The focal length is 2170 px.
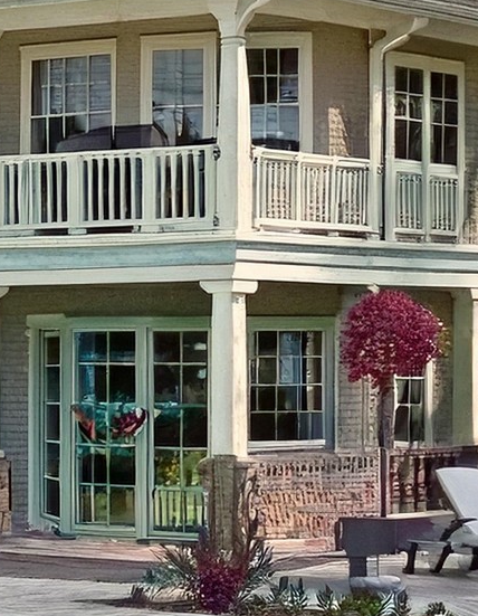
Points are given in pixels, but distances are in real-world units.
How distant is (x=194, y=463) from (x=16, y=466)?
2587 mm

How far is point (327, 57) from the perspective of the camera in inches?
968

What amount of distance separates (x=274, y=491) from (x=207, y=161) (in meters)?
3.52

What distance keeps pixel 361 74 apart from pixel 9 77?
4229mm

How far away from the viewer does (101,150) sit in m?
23.9

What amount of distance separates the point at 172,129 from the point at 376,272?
9.46ft

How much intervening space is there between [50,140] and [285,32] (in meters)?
3.14

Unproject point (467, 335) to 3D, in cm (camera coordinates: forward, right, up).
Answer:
(2656, 277, -34)

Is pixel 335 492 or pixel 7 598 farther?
pixel 335 492

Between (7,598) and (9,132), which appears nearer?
(7,598)

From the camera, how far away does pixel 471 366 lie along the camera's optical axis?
2664cm

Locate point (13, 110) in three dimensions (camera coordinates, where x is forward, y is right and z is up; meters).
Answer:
(25.69, -2.68, 2.36)

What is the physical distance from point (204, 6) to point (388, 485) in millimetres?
5307

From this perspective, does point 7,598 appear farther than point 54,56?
No

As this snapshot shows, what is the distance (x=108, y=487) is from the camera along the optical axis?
2519 cm

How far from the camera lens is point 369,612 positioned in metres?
17.1

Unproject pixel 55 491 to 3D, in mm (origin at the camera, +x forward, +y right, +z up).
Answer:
(25711, -2178, -2170)

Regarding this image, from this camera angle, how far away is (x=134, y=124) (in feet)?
80.6

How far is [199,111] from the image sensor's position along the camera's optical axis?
2459 centimetres

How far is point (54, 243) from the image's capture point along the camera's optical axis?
75.5 ft

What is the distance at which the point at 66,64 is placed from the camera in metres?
25.4
